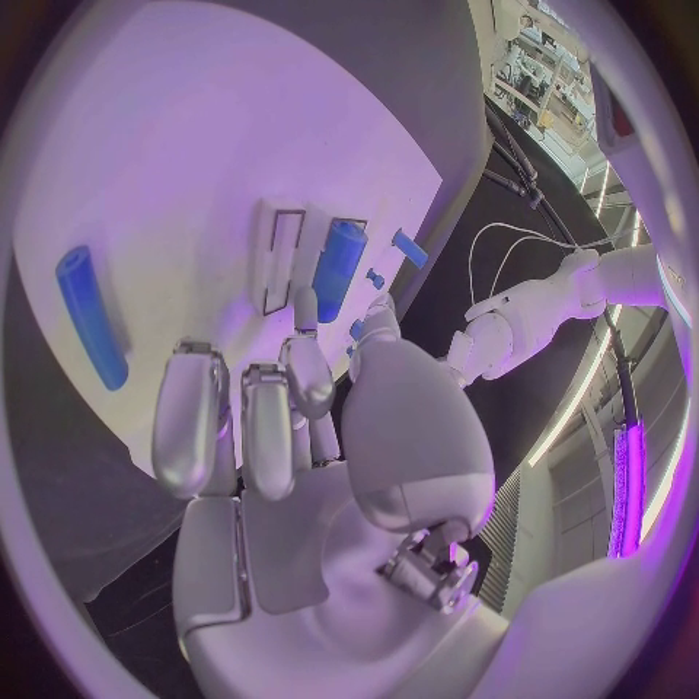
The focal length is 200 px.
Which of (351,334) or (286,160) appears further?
(351,334)

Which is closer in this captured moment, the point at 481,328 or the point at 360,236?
the point at 360,236

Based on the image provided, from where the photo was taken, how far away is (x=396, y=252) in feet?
0.854

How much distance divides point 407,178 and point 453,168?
17.2 cm

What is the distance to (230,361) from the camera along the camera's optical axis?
13.3 centimetres

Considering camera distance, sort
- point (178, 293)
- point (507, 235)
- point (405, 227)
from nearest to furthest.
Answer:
point (178, 293) < point (405, 227) < point (507, 235)

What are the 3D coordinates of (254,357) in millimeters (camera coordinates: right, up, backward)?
(-73, -6, -154)

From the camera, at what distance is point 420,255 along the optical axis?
20.1 centimetres

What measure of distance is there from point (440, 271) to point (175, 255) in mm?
730

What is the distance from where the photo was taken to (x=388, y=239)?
0.214 metres

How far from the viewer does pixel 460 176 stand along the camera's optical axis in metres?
0.297

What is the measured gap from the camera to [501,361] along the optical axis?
263mm

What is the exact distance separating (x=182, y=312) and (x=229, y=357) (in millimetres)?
52

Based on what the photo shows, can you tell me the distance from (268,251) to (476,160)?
0.525 metres

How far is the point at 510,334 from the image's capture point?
10.05 inches

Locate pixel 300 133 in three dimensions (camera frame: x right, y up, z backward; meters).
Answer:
(-0.020, 0.085, -0.074)

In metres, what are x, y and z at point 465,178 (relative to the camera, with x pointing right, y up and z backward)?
(0.274, 0.303, -0.322)

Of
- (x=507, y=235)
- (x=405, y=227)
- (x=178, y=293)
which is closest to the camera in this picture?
(x=178, y=293)

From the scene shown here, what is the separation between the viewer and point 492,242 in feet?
1.651

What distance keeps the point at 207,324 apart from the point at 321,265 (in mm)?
76

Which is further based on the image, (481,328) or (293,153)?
(481,328)

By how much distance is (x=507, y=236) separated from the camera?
0.470m

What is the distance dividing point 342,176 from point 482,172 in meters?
0.624
